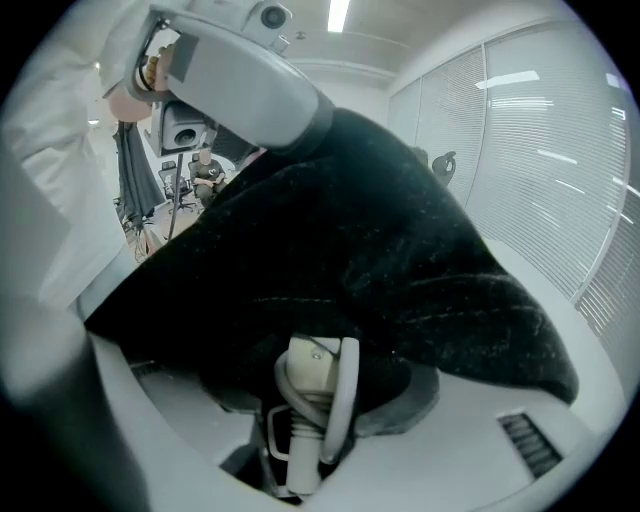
Depth estimate for the spot at column 420, row 126, please. Roughly is fine. 1.3 meters
Taking the spot at column 443, row 173 as the reference, how far behind it is the spot at column 377, row 120 in depth? Roughly is fine. 1.3 meters
how far away is the spot at column 383, row 120 from the camera in this shot
Roughly is fine. 2.1 meters
